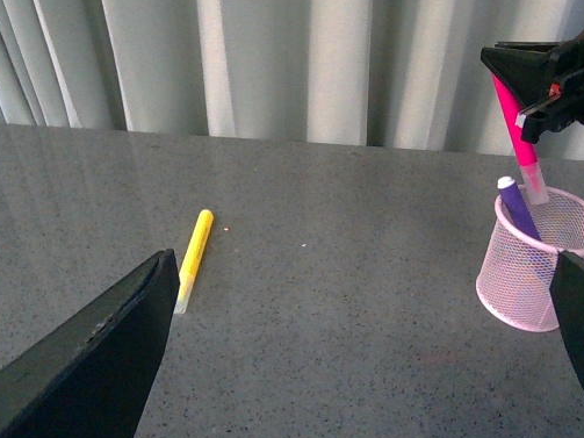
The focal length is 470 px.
Query: How far must the jaws travel forward to reach the level of the purple pen (centimetres)? Format: JSON
Result: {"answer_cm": 24.3}
Query: How far must I translate sideways so my jaws align with the purple pen (centimetres)? Format: JSON Positive means right.
Result: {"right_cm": 15.0}
